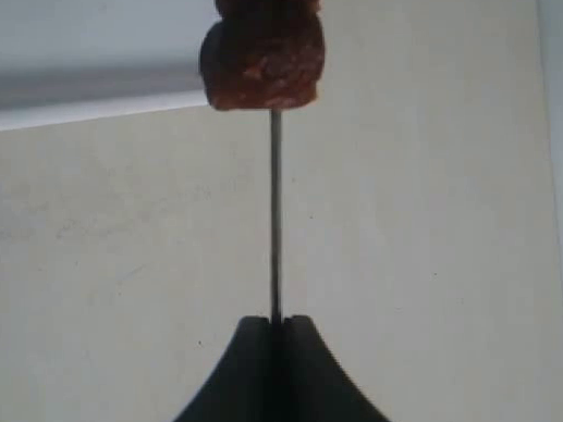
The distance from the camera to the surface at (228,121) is 24.3 cm.
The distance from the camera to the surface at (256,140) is 25.4 cm.
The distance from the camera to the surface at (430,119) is 33.7 cm.
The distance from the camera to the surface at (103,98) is 20.7 cm.
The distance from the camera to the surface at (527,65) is 40.7 cm.
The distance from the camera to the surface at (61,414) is 20.3 cm.
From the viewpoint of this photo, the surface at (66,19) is 19.7 cm away.
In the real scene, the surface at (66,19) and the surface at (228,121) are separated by 7.7 cm, point to point.
